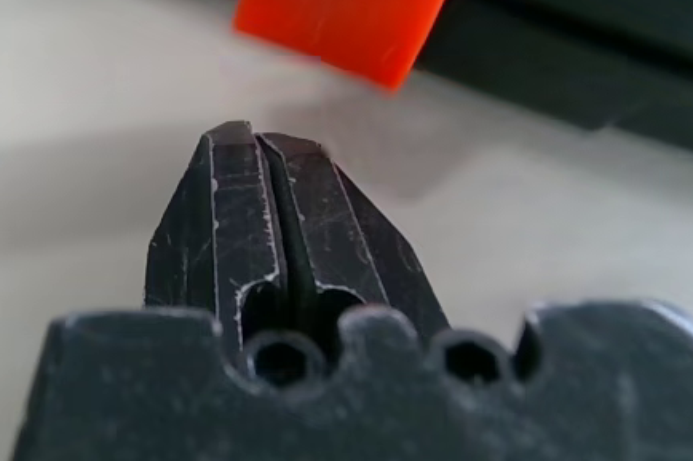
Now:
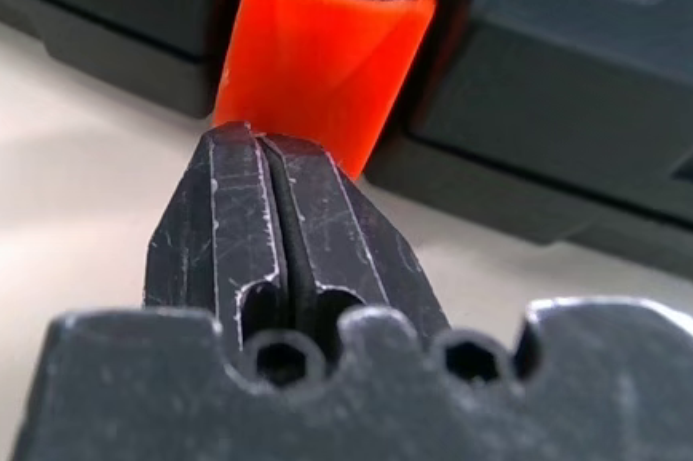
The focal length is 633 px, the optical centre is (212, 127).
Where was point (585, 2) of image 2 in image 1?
out of view
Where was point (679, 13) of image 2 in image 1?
out of view
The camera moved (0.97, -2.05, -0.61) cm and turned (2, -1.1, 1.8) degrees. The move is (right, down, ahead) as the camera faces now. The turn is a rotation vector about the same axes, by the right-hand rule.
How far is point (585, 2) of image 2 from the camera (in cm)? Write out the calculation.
Same point in image 1: out of view, so can't triangulate
Depth by eye: about 8.4 cm
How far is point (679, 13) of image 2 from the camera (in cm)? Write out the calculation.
Same point in image 1: out of view, so can't triangulate
Depth by eye: about 8.4 cm
